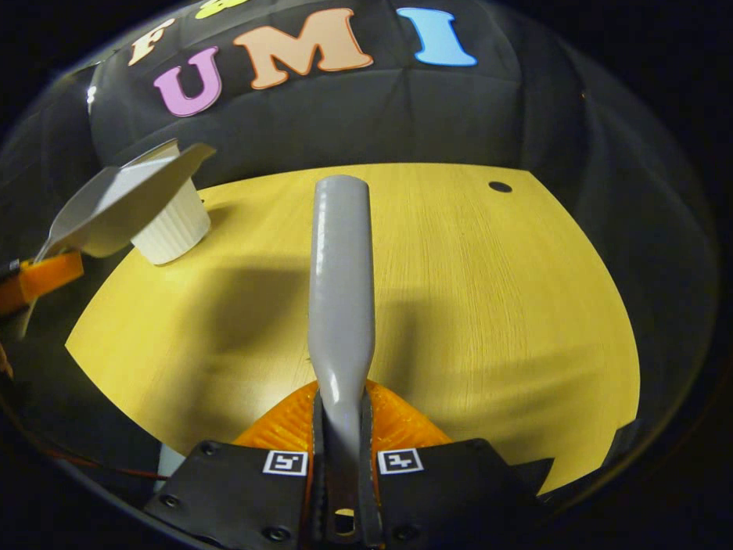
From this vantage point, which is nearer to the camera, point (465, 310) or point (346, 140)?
point (465, 310)

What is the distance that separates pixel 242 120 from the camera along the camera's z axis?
1.249ft

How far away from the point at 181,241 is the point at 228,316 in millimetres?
193

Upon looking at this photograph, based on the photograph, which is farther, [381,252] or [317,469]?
[381,252]

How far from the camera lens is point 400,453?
62 mm

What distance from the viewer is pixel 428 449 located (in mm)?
63

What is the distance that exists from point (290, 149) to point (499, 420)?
0.594m

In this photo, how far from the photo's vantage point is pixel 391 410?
10.1cm

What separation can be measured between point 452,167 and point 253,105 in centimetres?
43.4

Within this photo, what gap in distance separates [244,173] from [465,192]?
1.537 ft

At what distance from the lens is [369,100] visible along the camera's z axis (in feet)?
1.211

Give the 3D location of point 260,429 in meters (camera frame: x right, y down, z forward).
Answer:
(-0.042, 0.072, 0.078)

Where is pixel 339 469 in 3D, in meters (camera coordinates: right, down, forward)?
(-0.009, 0.102, 0.082)

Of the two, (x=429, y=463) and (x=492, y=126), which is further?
(x=492, y=126)

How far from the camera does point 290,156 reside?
459mm

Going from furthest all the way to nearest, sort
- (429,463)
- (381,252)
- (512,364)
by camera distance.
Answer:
(381,252), (512,364), (429,463)

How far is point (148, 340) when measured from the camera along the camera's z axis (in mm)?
232

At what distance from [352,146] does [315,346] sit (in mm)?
472

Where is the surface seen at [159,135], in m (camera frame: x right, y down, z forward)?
(-0.489, -0.399, 0.352)

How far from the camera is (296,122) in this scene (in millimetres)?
399

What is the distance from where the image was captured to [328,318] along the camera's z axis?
11.0cm

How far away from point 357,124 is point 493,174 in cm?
30.0

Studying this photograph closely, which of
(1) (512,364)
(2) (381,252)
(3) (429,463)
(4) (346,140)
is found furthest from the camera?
(4) (346,140)
